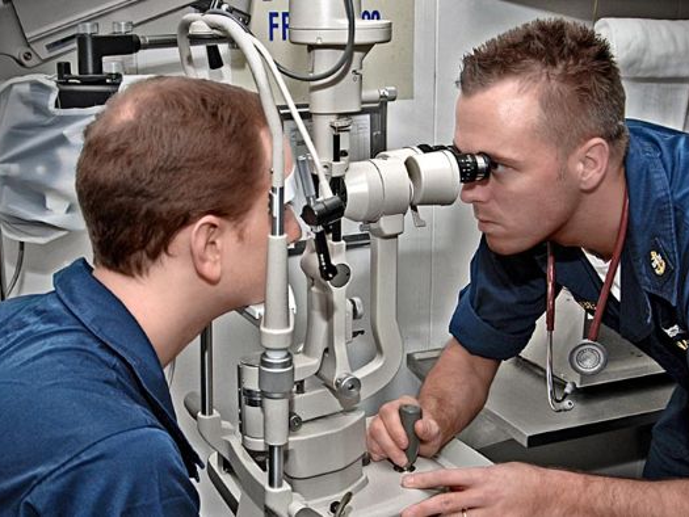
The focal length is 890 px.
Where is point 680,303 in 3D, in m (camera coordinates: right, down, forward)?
(0.50, 0.07, 1.34)

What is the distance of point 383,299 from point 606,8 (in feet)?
3.77

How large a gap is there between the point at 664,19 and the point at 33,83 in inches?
60.1

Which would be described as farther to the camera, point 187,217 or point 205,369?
point 205,369

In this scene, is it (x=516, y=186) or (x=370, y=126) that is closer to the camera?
(x=516, y=186)

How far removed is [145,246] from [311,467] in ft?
1.59

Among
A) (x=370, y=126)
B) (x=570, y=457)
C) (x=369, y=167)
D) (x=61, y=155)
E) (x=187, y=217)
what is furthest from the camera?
(x=570, y=457)

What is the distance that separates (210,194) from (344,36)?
41 cm

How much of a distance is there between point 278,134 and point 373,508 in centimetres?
64

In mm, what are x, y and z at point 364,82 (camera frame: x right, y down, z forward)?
(42, -374, 1888)

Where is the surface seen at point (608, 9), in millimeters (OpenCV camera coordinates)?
(638, -602, 2177)

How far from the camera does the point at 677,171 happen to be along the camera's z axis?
1374 mm

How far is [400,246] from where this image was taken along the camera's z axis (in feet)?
6.82

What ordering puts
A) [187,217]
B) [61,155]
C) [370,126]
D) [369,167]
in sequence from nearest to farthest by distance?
[187,217], [369,167], [61,155], [370,126]

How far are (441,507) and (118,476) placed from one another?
1.97 ft

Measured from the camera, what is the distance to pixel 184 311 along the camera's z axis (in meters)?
1.06

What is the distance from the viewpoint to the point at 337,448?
1.34 m

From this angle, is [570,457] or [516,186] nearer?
[516,186]

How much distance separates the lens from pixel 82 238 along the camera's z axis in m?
1.73

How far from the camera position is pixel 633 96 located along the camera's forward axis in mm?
2165

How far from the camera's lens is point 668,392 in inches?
75.9

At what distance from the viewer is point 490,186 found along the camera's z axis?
1426 millimetres

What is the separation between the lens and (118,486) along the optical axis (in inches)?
32.5
